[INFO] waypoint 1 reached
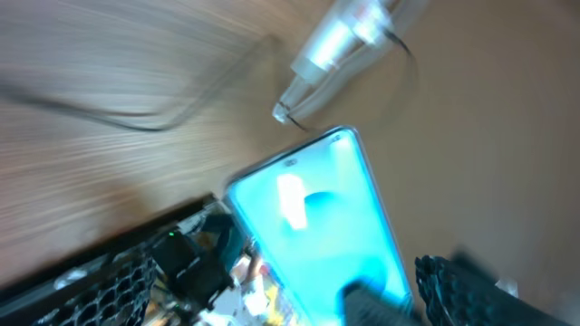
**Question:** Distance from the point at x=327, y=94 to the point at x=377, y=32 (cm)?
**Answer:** 29.7

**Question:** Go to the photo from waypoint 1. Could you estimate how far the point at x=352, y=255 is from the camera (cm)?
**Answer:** 16.8

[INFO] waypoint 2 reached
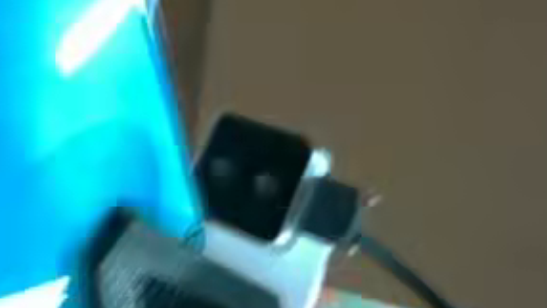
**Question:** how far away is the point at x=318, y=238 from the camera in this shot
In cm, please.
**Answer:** 21.6

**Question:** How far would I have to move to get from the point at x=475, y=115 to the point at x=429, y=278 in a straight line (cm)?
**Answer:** 23.5

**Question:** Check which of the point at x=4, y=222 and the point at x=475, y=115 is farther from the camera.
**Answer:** point at x=475, y=115

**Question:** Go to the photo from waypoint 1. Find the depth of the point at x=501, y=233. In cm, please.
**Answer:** 76.5

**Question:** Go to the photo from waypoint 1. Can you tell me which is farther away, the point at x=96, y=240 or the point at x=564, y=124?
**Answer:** point at x=564, y=124

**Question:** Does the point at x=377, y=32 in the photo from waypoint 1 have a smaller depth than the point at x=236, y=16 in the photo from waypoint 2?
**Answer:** yes

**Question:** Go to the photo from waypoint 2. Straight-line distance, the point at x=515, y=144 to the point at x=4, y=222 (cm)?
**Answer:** 80.3

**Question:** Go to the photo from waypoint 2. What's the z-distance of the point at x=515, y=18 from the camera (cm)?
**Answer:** 79.1

